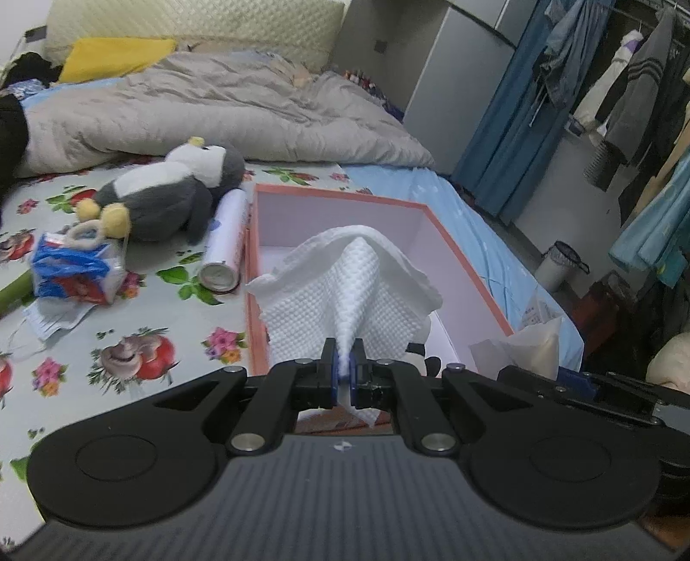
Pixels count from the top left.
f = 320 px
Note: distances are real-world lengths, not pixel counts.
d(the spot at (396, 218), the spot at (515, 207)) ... 6.6 ft.
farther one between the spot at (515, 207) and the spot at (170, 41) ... The spot at (515, 207).
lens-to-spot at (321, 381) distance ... 0.3 ft.
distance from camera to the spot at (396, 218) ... 1.8 ft.
